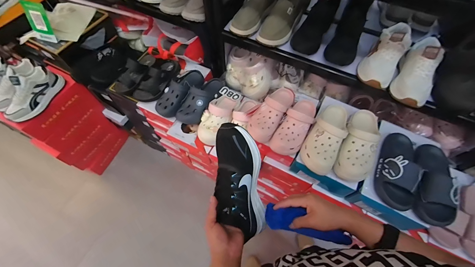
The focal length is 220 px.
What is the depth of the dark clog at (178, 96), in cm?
92.1
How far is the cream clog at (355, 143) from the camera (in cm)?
70.3
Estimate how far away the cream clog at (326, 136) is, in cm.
73.4
